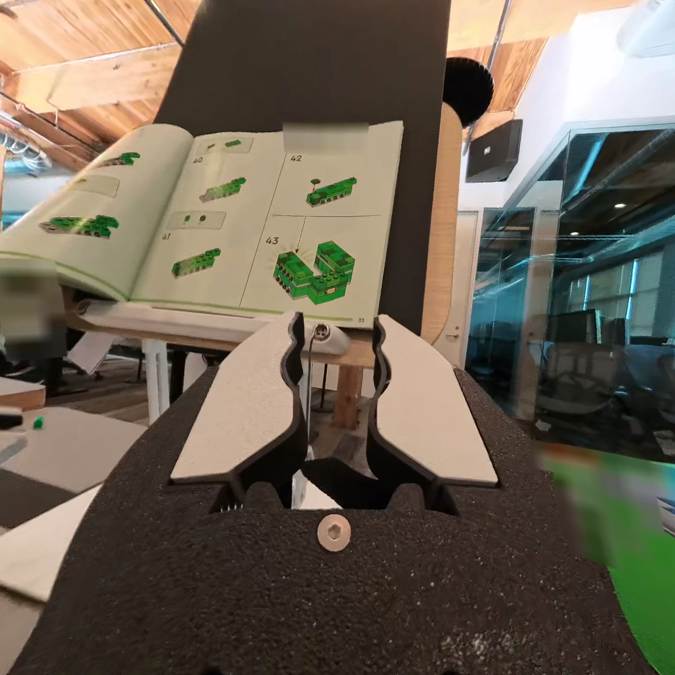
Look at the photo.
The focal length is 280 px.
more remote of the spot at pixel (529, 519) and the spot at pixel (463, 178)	spot at pixel (463, 178)
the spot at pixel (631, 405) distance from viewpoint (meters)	2.47
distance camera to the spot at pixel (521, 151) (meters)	2.81
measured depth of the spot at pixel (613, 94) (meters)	1.90
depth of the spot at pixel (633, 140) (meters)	2.68
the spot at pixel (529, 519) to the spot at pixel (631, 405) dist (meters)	3.54
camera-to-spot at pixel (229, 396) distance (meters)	0.08
